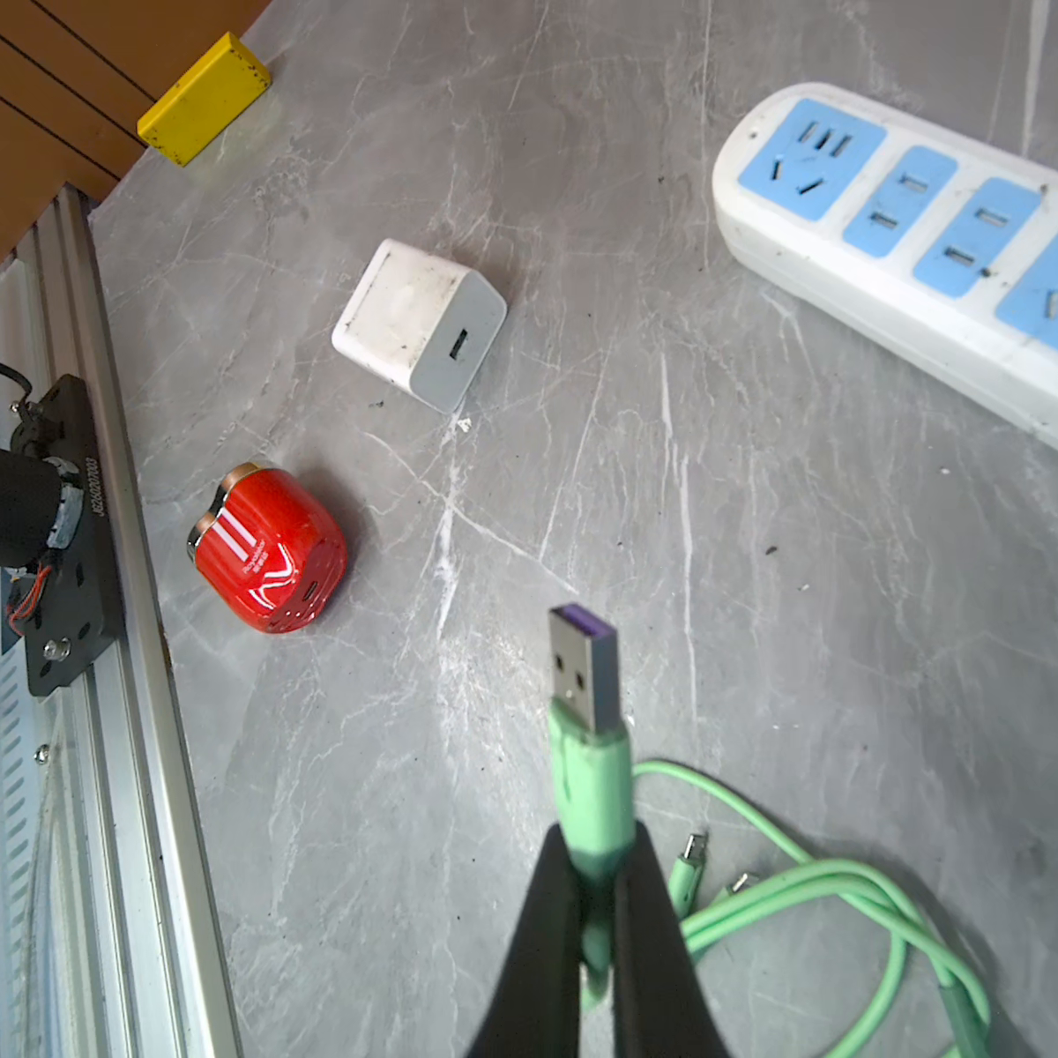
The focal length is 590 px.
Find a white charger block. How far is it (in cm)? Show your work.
Location: (420, 321)
Endpoints: (357, 285), (485, 357)
Size in the image = √((485 - 357)² + (357 - 285)²) = 147 px
Real size ≈ 6.2 cm
Depth = focal length × real size / size in the image = 590 × 6.2 / 147 = 24.9 cm
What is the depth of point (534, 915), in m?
0.07
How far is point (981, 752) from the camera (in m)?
0.16
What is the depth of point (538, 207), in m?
0.27
